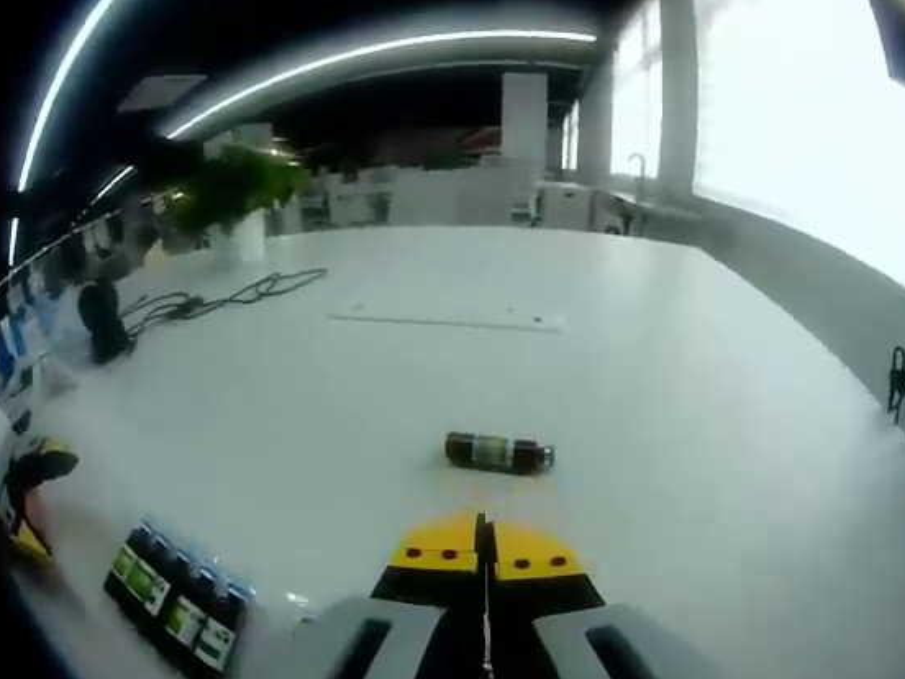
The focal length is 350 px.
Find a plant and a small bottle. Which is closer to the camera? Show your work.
Plant: pixel (240, 182), depth ≈ 55.6 cm
Small bottle: pixel (487, 453), depth ≈ 20.9 cm
Comparison: 20.9 < 55.6
Closer: small bottle
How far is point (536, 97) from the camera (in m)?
3.600
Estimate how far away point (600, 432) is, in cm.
24.2
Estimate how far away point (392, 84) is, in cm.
338.4
